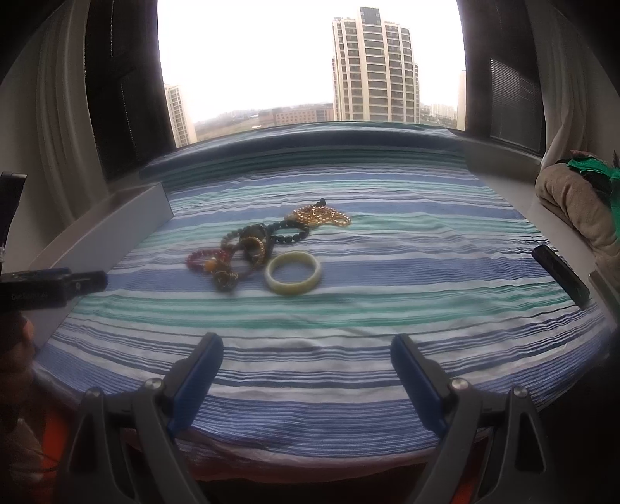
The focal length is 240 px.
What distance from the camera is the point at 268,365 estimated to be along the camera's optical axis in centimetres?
20.6

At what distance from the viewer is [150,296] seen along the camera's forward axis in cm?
28.5

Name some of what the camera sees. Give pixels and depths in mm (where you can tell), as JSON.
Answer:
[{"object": "box", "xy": [105, 233], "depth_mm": 365}, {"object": "bangle", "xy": [293, 272]}]

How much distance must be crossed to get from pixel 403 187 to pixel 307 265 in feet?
1.093

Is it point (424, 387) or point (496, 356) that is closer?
point (424, 387)

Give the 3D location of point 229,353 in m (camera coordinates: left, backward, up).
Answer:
(0.076, -0.217, -0.094)

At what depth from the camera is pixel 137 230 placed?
0.437 m

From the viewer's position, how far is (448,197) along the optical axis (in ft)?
1.459

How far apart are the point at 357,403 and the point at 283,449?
7.1 cm

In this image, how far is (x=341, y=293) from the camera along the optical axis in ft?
0.879

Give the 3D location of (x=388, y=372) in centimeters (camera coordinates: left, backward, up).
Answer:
(-7.3, -18.7, -10.0)

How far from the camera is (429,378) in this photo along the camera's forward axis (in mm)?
73

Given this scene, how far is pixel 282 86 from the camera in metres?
0.770

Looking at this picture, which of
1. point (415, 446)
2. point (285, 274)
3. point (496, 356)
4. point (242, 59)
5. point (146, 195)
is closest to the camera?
point (415, 446)

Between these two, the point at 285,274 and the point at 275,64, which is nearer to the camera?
the point at 285,274

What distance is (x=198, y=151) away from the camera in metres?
0.726

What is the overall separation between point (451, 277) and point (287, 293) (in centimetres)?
20.7

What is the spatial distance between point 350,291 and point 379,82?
94.6 centimetres
